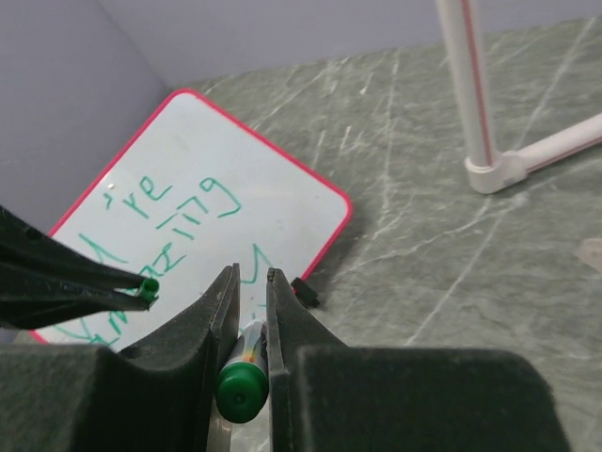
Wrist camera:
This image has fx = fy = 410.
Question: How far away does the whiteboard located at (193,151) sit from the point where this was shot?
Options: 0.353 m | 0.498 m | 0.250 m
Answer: 0.498 m

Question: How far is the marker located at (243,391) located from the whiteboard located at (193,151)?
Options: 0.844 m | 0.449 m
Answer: 0.449 m

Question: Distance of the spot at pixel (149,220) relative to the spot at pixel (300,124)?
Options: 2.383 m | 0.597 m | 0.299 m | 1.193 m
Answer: 0.299 m

